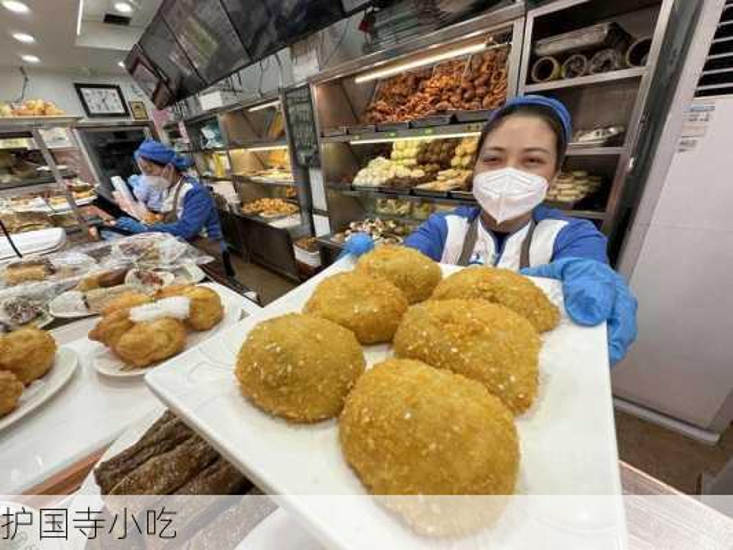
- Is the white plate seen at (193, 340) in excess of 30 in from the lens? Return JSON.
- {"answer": false}
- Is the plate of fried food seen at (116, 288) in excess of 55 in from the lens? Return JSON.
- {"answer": false}
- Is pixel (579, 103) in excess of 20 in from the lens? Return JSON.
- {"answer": true}
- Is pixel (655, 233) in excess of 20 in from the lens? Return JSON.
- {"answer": true}
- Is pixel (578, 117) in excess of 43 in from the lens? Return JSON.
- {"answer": false}
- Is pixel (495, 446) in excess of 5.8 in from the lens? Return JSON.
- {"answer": true}
